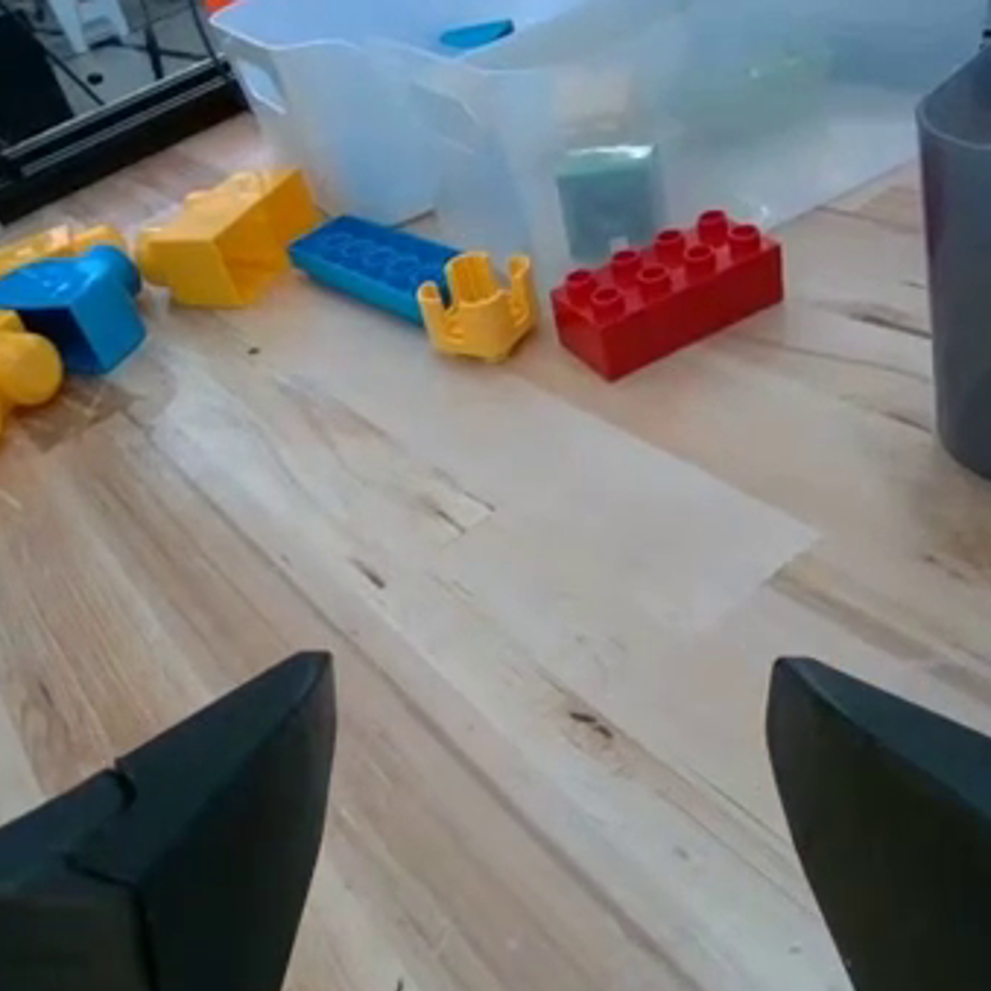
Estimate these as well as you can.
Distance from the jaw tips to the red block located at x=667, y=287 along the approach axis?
0.192 m
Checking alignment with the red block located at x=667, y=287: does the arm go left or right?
right
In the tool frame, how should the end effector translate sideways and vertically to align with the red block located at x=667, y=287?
right by 0.049 m, then up by 0.023 m
